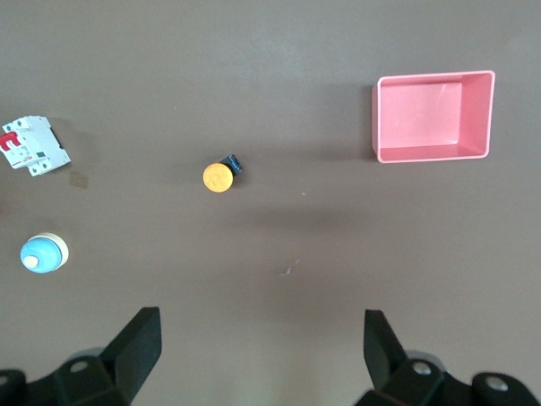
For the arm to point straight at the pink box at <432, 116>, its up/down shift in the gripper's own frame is 0.13m up.
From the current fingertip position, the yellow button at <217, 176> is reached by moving 0.08m left, 0.05m up and 0.30m forward.
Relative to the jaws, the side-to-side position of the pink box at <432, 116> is 0.22m right.
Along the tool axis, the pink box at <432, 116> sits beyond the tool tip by 0.36m.
